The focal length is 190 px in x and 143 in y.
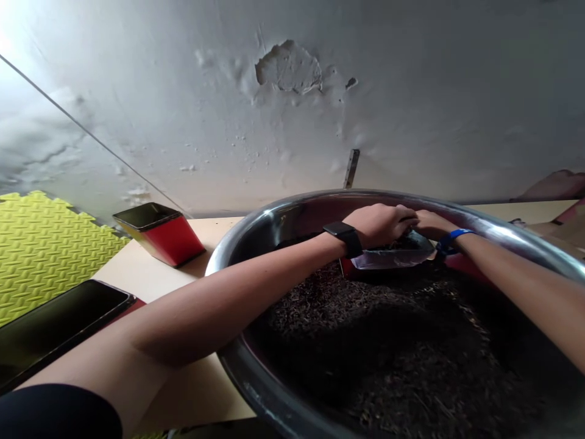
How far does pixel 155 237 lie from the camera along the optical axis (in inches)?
17.35

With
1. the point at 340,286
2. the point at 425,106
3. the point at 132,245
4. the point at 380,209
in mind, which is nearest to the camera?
the point at 380,209

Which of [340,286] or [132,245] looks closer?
[340,286]

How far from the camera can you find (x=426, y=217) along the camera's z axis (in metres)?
0.316

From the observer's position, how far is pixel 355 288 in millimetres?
397

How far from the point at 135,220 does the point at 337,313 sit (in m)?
0.568

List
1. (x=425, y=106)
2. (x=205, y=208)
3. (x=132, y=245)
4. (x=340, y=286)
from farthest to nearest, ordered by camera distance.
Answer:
(x=205, y=208), (x=132, y=245), (x=425, y=106), (x=340, y=286)

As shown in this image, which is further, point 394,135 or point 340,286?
point 394,135

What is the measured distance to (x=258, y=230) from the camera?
15.92 inches

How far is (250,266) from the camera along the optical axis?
217 mm

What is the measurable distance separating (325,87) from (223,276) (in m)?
0.619

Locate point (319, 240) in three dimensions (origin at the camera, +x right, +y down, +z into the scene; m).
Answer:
(0.037, 0.036, 0.249)

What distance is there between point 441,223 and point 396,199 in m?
0.229

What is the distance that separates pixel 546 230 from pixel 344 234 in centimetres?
92.7

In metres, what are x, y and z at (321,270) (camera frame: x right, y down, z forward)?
(0.071, 0.162, 0.452)

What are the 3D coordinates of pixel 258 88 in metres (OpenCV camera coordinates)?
(-0.084, -0.430, 0.481)

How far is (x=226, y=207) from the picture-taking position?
0.749 m

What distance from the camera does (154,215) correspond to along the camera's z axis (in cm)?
54.3

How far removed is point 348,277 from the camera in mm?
447

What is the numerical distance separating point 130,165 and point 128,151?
56 millimetres

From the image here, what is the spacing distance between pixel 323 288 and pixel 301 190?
0.446 meters

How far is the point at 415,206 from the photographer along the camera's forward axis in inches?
19.02

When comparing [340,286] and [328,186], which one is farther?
[328,186]
